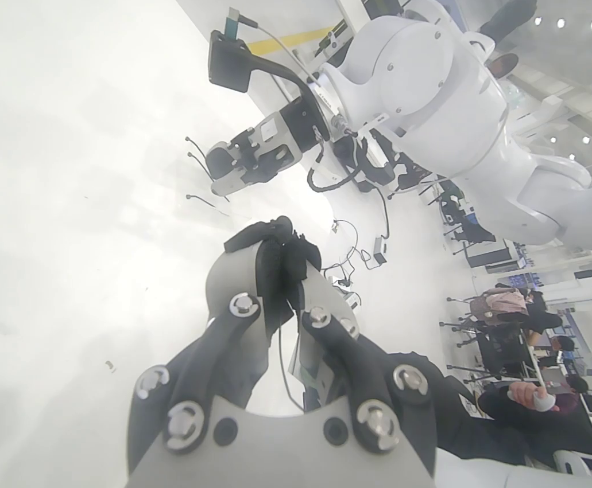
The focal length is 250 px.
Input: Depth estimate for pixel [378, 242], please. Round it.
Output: 2.59 metres
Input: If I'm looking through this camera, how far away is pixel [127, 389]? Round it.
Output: 0.23 metres
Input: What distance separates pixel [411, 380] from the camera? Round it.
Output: 0.07 metres
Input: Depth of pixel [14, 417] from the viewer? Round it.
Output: 0.18 metres
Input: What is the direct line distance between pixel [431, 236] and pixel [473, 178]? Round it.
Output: 4.21 metres
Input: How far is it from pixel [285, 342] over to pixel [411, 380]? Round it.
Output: 0.35 metres
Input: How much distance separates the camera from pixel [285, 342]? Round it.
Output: 0.40 metres
